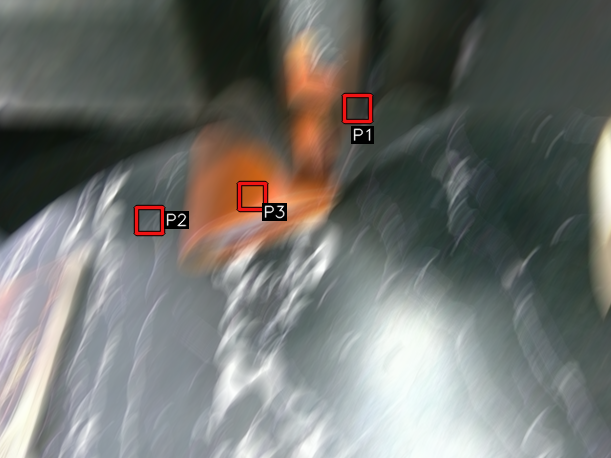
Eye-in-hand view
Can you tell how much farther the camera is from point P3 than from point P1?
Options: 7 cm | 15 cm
7 cm
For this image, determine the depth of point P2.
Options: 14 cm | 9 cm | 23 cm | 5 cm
23 cm
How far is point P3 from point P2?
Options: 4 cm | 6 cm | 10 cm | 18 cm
10 cm
